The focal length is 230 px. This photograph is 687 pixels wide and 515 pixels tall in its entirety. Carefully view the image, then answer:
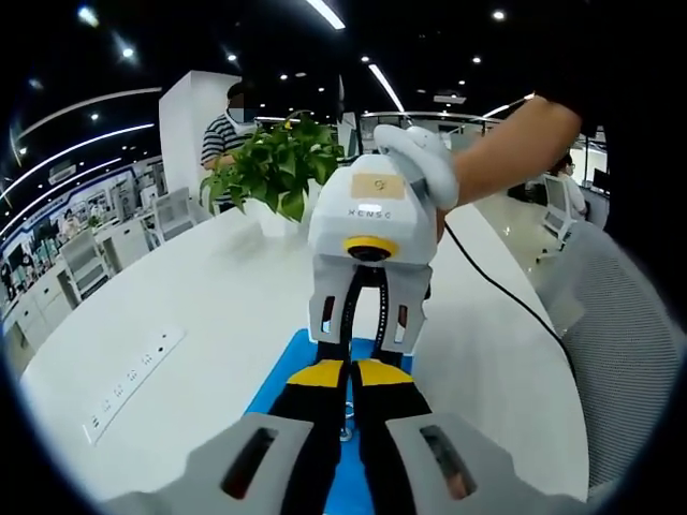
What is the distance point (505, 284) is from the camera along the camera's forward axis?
34.8 cm

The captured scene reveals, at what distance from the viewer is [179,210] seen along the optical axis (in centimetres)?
191.5

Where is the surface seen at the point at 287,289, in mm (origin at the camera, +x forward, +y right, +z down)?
(396, -111, 54)

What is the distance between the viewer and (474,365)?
0.721ft

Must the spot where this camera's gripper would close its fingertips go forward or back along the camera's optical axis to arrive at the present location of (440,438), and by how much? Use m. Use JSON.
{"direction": "back", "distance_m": 0.070}

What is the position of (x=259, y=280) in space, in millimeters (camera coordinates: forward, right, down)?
(429, -179, 43)

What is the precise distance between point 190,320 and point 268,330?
0.164m

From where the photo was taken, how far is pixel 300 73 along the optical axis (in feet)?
10.098

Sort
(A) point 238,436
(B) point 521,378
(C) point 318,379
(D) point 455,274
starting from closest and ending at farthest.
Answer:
(A) point 238,436, (C) point 318,379, (B) point 521,378, (D) point 455,274

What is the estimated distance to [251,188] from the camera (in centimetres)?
47.6

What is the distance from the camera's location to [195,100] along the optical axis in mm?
1929

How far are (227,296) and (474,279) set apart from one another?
0.467 meters

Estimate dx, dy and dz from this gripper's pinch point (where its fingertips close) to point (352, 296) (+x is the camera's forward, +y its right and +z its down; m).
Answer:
(0.049, -0.001, -0.031)

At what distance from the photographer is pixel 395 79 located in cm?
360.2

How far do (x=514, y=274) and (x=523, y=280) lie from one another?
26mm

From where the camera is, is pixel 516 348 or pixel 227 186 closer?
pixel 516 348

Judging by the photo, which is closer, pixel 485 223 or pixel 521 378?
pixel 521 378

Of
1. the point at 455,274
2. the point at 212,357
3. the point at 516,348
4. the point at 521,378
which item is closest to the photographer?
the point at 521,378

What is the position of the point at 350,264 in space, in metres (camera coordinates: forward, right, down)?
(0.162, 0.001, 0.004)

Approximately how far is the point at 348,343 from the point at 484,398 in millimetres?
172

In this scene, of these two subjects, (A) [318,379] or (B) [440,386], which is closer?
(A) [318,379]

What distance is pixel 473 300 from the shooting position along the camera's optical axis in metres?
0.323

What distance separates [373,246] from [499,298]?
330 mm

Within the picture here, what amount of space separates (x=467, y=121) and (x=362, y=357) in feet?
21.927

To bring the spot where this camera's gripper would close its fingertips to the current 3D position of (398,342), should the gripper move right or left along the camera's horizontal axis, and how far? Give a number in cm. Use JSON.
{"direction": "right", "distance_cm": 3.1}

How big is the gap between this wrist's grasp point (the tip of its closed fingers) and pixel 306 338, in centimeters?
12.8

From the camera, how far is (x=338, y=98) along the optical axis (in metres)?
1.532
